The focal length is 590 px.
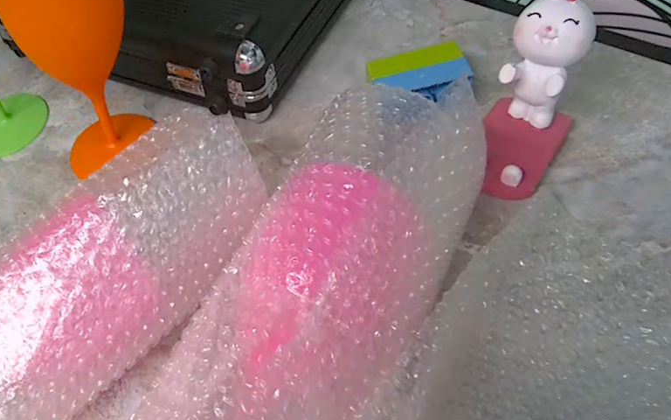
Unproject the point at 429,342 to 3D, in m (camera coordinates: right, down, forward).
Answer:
(0.049, 0.070, 0.345)

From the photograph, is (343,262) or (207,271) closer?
(343,262)

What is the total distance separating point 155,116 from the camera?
1.551ft

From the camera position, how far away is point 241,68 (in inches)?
16.99

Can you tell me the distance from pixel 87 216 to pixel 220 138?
8.2cm

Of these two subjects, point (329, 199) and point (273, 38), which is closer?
point (329, 199)

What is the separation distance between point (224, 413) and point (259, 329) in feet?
0.135

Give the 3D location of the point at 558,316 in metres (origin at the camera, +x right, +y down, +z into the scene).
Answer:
(0.117, 0.056, 0.358)

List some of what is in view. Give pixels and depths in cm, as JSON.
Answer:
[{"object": "white rabbit figurine", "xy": [545, 43], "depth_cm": 39.1}]

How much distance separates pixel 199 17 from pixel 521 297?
0.952 ft

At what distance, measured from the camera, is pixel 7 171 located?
444 mm

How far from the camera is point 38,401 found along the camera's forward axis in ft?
0.914

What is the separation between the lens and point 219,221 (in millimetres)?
330

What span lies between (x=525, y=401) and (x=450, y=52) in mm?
238

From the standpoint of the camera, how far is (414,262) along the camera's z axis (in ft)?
1.007

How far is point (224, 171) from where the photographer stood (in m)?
0.326

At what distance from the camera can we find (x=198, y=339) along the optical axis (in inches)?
10.91

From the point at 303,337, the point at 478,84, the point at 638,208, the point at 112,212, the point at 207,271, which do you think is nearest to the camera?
the point at 303,337
